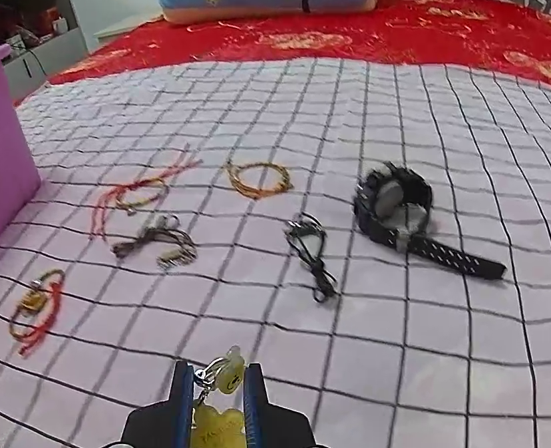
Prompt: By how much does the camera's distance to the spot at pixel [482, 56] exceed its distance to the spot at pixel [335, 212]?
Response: Approximately 40.3 cm.

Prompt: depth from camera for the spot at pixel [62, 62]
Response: Around 207.6 cm.

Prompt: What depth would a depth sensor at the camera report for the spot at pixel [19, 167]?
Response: Somewhere near 40.8 cm.

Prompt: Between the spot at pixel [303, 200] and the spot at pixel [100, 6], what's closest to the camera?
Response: I'd say the spot at pixel [303, 200].

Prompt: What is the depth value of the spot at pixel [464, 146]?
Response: The spot at pixel [464, 146] sits about 44.2 cm away.

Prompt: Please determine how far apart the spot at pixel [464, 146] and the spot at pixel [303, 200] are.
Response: 22.2 cm or so.

